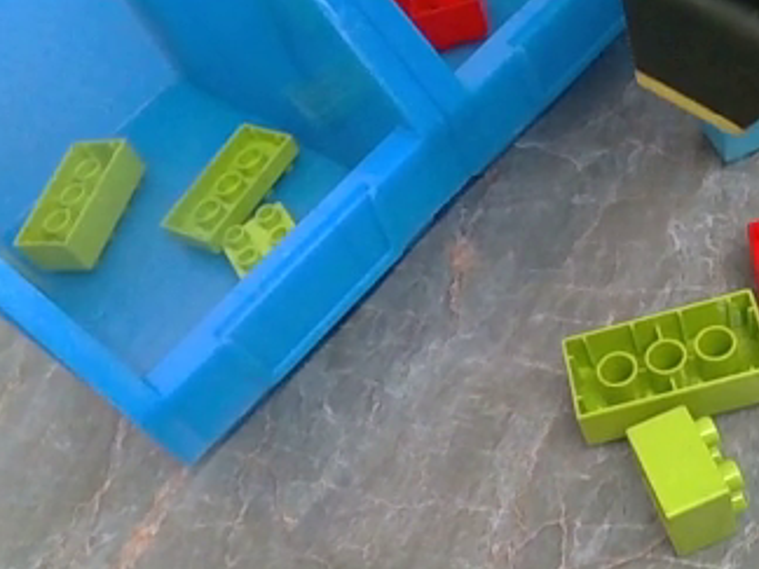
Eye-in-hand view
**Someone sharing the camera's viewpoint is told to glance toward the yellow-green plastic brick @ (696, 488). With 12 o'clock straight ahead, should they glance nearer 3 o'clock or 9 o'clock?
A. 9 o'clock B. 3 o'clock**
B.

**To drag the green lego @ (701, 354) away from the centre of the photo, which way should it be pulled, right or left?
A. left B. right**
B.

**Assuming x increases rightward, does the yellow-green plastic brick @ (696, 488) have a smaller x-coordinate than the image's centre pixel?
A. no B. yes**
A.

